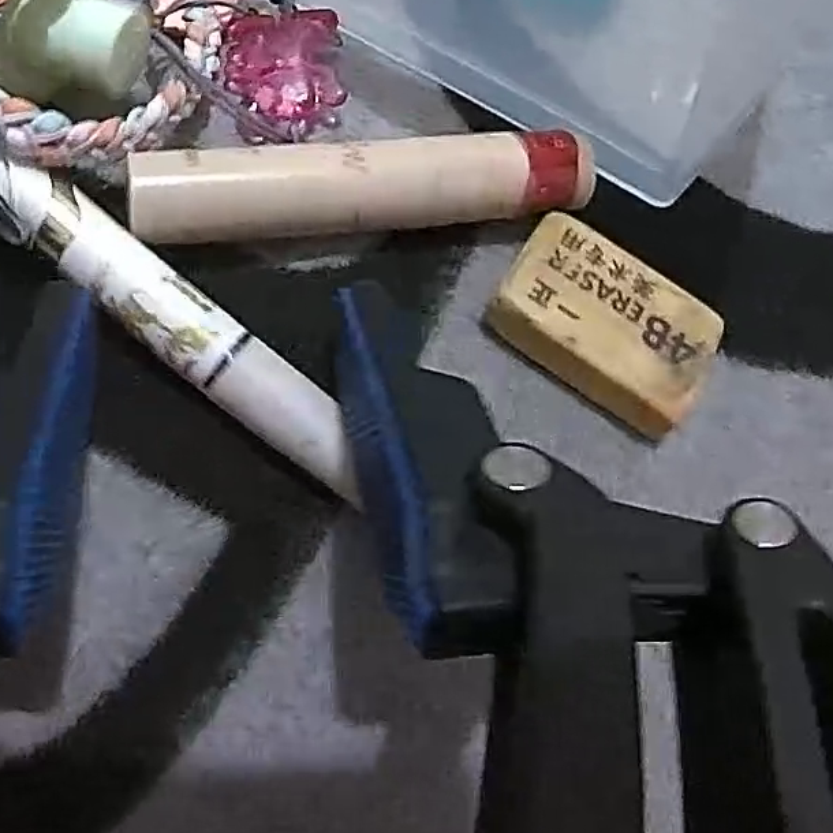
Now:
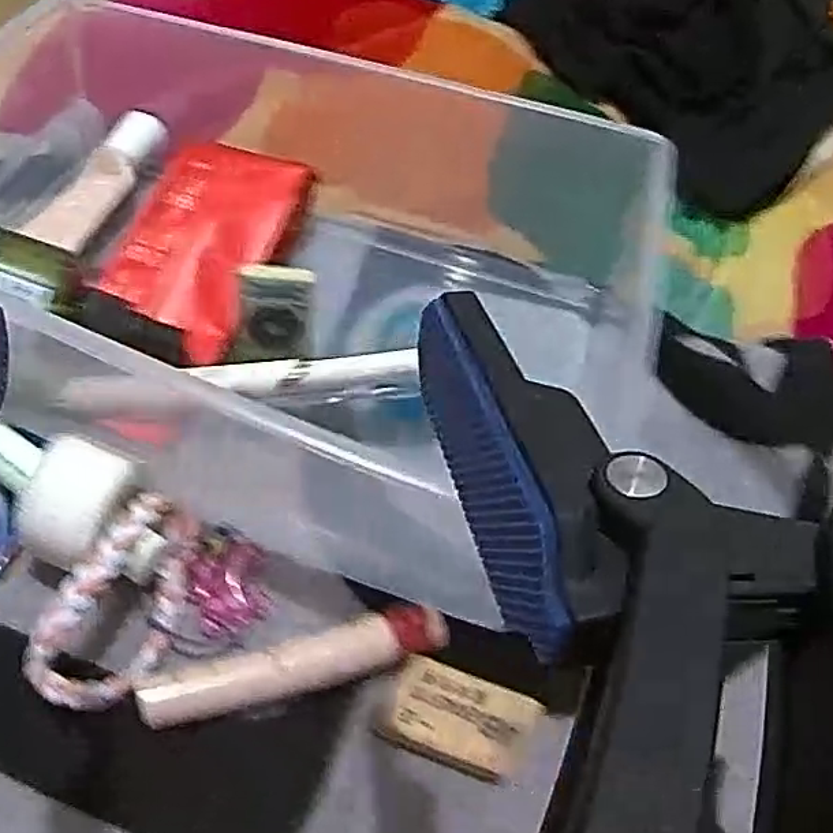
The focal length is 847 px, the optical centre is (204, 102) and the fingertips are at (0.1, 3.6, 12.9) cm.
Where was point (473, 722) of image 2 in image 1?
[632, 320]
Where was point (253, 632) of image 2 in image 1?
[315, 136]
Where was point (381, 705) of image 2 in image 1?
[500, 276]
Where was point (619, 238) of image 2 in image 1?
out of view
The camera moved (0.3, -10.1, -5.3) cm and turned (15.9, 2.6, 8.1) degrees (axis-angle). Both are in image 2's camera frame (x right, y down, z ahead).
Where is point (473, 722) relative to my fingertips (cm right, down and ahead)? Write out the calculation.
Same point in image 1: (632, 320)
Lens distortion: too large to triangulate
Depth by eye ~ 16.8 cm
Right of the camera ~ 7.0 cm
Down from the camera ~ 16.2 cm
Offset = (right, down, depth) - fingertips = (7.0, 16.2, 16.8) - (0.1, 3.6, 12.9) = (6.9, 12.6, 3.9) cm
Between the fingers? no
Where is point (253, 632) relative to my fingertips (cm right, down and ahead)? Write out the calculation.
Same point in image 1: (315, 136)
Lens distortion: too large to triangulate
Depth by eye ~ 20.4 cm
Right of the camera ~ 1.4 cm
Down from the camera ~ 14.9 cm
Offset = (right, down, depth) - fingertips = (1.4, 14.9, 20.4) - (0.1, 3.6, 12.9) = (1.3, 11.3, 7.5) cm
Between the fingers? no
